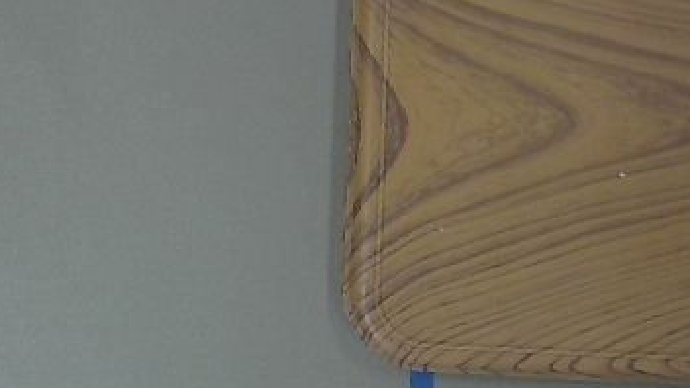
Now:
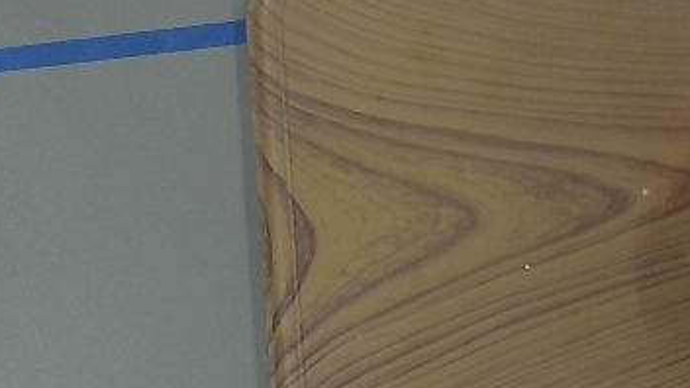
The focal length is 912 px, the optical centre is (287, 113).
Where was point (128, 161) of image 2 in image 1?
[218, 31]
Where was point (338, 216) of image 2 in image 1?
[432, 106]
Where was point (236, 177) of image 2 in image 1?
[328, 58]
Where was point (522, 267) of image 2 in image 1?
[616, 175]
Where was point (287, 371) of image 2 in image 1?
[363, 257]
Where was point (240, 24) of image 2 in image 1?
out of view
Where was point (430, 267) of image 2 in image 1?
[521, 167]
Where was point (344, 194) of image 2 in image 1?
[440, 84]
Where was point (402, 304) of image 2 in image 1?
[489, 202]
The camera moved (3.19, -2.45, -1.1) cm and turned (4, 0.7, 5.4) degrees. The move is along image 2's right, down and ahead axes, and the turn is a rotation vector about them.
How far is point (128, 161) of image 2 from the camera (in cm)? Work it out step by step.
Match in image 1: (218, 31)
Lens distortion: small
With the camera's turn undone = (218, 31) rotated by (-4, -0.7, -5.4) degrees = (203, 102)
Shift in x = 203 - 128 = 75 px
Pixels from centre = 203 - 287 = -84 px
Depth = (focal length · move right - pixels from centre · move ahead) / shift = (912 · 3.19 - (-84) · (-1.1)) / 75 = (2909.28 - 92.4) / 75 = 2816.88 / 75 = 37.6 cm
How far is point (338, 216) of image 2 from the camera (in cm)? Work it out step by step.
Match in image 1: (432, 106)
Lens distortion: small
With the camera's turn undone = (432, 106) rotated by (-4, -0.7, -5.4) degrees = (422, 157)
Shift in x = 422 - 338 = 84 px
Pixels from centre = 422 - 287 = 135 px
Depth = (focal length · move right - pixels from centre · move ahead) / shift = (912 · 3.19 - 135 · (-1.1)) / 84 = (2909.28 - (-148.5)) / 84 = 3057.78 / 84 = 36.4 cm
